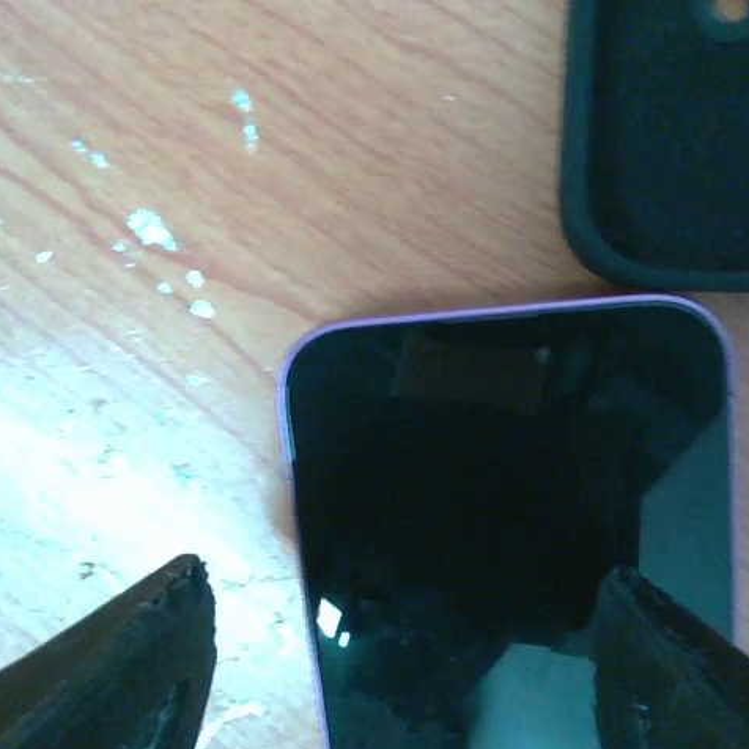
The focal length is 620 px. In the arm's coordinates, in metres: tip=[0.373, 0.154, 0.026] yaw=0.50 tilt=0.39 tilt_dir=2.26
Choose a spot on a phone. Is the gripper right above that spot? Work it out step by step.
Phone: pixel (485, 457)
Spot straight below the gripper: (413, 558)
Gap right in the picture ≈ 0.011 m
Gap up in the picture ≈ 0.018 m
Picture right, in the arm's axes = (cos(yaw), sin(yaw)) = (cos(0.50), sin(0.50)) = (0.878, 0.479)
Picture up, in the arm's axes = (-sin(yaw), cos(yaw)) = (-0.479, 0.878)
Move = gap right × picture right + gap up × picture up = 0.011 × (0.878, 0.479) + 0.018 × (-0.479, 0.878) = (0.001, 0.021) m
New position = tip + move = (0.373, 0.154) + (0.001, 0.021) = (0.374, 0.175) m
Length of the move = √(0.001² + 0.021²) = 0.021 m
Lined up (within 0.02 m)? 0.021 ≥ 0.02, so no
